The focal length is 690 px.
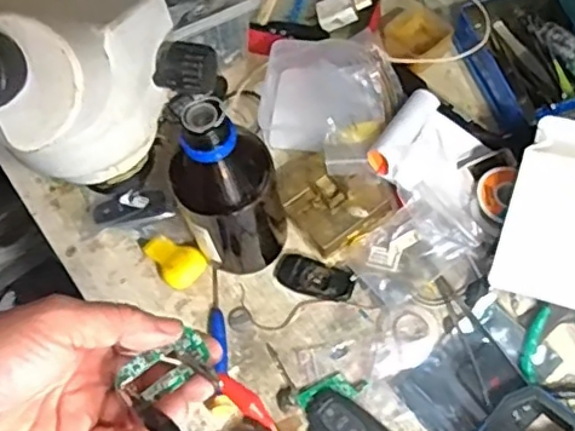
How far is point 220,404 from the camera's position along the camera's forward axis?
21.64 inches

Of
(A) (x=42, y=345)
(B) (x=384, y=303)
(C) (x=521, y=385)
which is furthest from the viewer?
(B) (x=384, y=303)

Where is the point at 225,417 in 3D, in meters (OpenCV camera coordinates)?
(-0.049, 0.160, 0.555)

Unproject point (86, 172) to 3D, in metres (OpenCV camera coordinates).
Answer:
(-0.127, -0.027, 0.448)

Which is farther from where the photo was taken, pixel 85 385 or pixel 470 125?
pixel 470 125

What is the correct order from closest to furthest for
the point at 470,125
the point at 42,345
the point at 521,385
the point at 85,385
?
the point at 42,345 → the point at 85,385 → the point at 521,385 → the point at 470,125

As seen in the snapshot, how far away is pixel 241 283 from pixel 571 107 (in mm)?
333

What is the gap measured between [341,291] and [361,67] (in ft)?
0.642

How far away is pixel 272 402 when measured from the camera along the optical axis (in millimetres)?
558

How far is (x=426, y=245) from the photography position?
57.9 centimetres

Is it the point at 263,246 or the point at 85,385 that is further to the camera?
the point at 263,246

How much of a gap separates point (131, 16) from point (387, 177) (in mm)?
275

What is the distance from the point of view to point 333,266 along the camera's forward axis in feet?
1.969

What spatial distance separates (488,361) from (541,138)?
0.612 ft

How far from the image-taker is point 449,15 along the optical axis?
72.2 cm

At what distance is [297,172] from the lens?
2.041 ft

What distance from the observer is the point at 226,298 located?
602mm

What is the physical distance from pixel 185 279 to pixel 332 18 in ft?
0.994

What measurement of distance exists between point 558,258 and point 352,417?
204 millimetres

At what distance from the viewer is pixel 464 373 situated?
54.4 centimetres

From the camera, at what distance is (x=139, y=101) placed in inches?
16.82

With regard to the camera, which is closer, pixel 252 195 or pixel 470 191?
pixel 252 195

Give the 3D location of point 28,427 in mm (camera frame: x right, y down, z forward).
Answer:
(-119, 98, 326)
